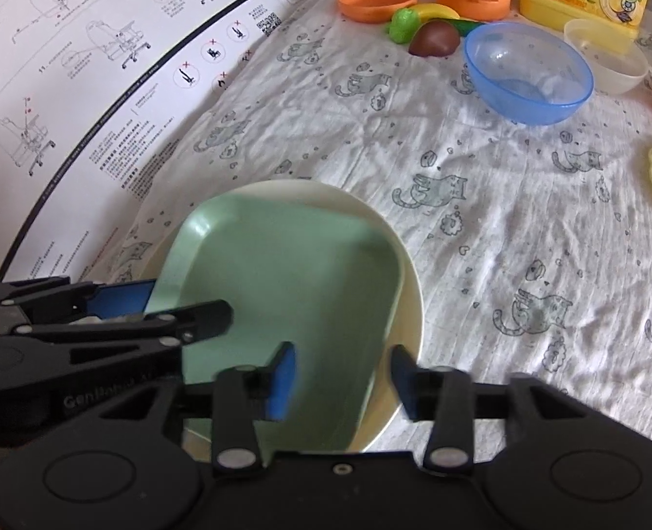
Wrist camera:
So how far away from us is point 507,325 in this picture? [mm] 180 mm
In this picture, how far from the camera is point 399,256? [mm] 184 mm
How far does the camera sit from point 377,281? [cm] 18 cm
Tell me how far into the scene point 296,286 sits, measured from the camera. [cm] 19 cm
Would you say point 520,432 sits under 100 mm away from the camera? Yes
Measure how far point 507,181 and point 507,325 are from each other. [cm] 10 cm
